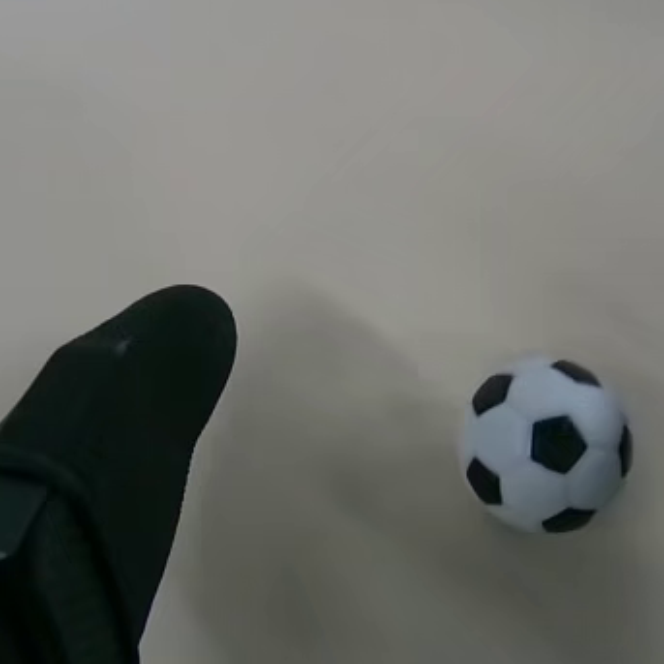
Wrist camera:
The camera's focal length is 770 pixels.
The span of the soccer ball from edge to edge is 22 millimetres.
